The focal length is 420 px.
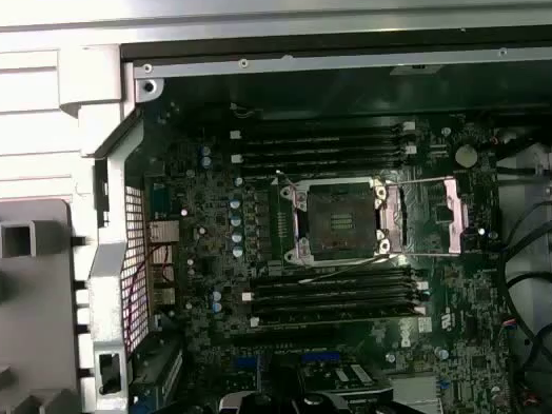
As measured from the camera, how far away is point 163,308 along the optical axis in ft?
1.130

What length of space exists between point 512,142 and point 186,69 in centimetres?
32.0

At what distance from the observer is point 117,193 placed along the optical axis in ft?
0.730

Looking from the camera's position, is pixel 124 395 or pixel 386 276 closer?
pixel 124 395

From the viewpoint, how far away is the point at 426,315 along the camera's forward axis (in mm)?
372

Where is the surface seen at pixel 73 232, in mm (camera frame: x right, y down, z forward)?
(-185, 23, 370)

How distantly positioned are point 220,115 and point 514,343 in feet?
1.079

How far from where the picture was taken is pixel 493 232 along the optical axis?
378 millimetres

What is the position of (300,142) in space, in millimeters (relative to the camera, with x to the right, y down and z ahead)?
(21, -56, 367)

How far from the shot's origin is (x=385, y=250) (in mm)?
365

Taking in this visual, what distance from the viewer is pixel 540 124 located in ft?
1.307

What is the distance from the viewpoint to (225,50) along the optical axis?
0.214 meters

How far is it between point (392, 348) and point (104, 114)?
0.987 feet

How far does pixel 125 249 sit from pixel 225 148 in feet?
0.537

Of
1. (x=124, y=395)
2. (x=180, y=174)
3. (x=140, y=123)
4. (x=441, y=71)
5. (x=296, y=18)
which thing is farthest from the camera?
(x=296, y=18)

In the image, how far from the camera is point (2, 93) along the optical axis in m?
0.368

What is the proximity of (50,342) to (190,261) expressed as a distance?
0.151 meters

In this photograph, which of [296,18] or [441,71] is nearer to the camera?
[441,71]

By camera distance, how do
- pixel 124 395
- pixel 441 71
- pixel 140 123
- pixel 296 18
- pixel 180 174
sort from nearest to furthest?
pixel 124 395 → pixel 140 123 → pixel 441 71 → pixel 180 174 → pixel 296 18

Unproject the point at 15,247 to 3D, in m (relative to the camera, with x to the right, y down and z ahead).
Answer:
(-0.218, 0.033, 0.335)

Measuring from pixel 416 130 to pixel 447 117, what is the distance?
31mm

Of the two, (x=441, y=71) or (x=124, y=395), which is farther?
(x=441, y=71)

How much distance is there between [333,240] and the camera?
366mm
